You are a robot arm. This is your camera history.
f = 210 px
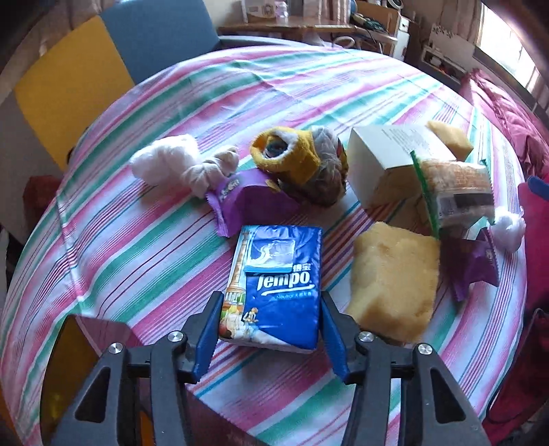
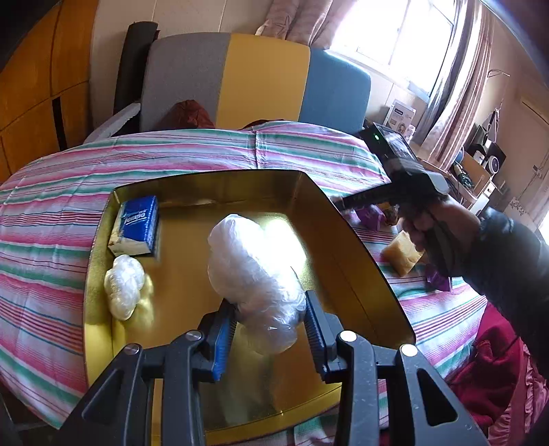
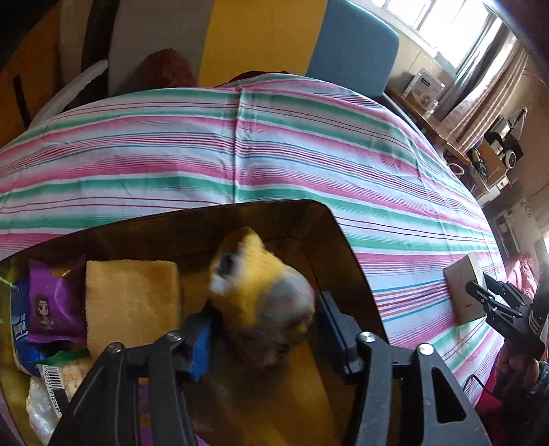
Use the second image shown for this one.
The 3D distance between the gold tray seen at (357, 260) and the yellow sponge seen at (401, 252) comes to 11.5 centimeters.
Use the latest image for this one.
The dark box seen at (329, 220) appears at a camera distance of 12.9 centimeters.
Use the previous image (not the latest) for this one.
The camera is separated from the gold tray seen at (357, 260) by 22.4 centimeters.
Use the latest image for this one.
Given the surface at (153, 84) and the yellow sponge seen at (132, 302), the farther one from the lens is the surface at (153, 84).
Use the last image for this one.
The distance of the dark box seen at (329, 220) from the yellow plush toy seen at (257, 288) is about 6.9 centimeters.
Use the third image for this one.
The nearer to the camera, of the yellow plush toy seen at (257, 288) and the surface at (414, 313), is the yellow plush toy seen at (257, 288).
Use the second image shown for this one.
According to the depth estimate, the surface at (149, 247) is 20.2 centimeters from the camera.
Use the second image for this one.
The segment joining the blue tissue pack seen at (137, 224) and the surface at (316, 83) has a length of 98.4 centimeters.
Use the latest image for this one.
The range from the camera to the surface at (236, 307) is 8.6 centimeters.
